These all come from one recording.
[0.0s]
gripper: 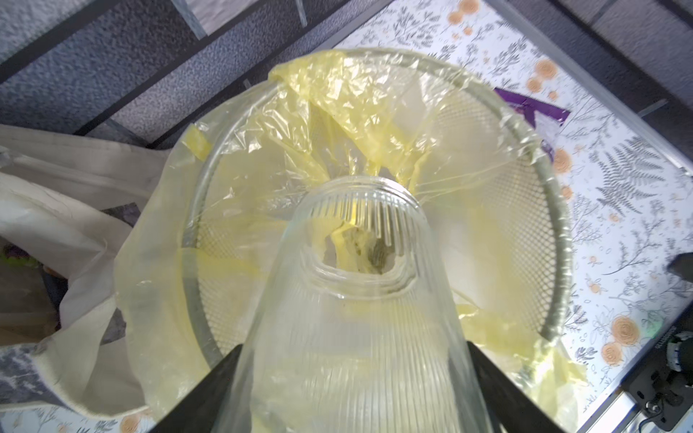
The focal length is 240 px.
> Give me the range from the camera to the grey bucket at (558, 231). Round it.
14 centimeters
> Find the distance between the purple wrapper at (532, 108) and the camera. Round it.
42 centimeters
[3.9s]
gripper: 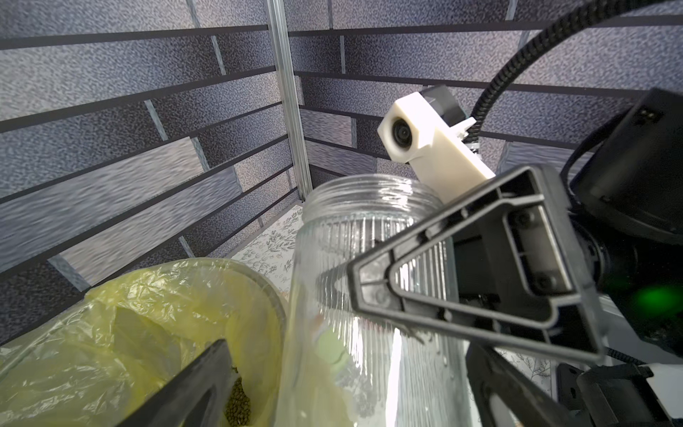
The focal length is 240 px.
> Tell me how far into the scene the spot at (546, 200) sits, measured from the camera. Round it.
8 centimeters
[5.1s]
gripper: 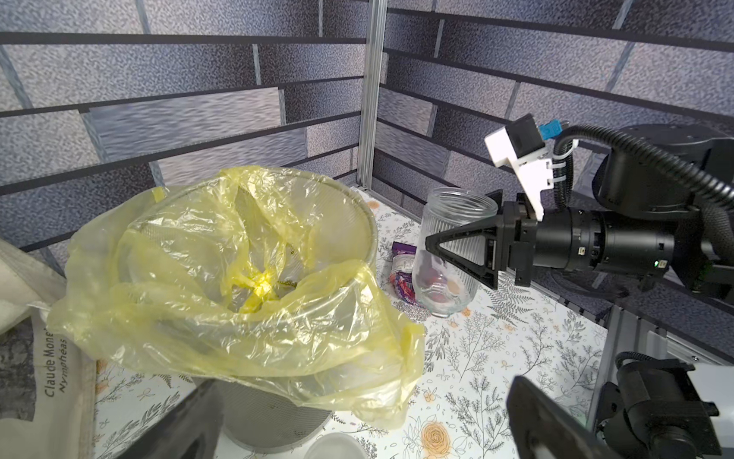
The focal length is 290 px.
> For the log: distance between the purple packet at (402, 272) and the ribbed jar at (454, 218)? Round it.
29 centimeters
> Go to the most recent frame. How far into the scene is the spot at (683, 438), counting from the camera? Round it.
31 centimeters
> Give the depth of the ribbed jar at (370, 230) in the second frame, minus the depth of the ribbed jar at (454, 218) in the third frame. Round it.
-24 centimeters
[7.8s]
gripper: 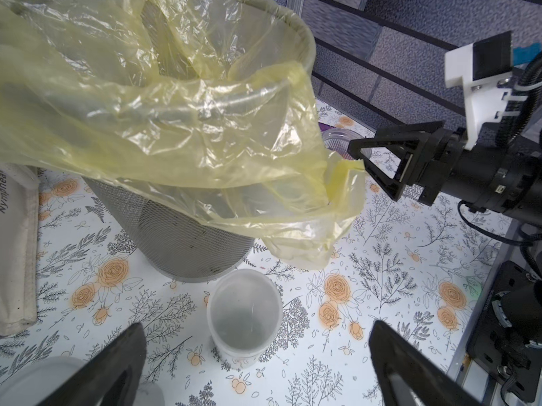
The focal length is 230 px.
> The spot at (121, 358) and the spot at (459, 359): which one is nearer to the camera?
the spot at (121, 358)
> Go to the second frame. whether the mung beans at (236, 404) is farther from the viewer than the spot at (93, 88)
no
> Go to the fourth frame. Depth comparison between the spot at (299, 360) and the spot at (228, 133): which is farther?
the spot at (299, 360)
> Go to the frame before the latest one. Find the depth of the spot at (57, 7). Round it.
37 centimeters
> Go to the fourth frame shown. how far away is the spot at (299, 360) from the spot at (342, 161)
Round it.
24 centimeters
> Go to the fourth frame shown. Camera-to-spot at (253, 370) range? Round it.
27 centimeters
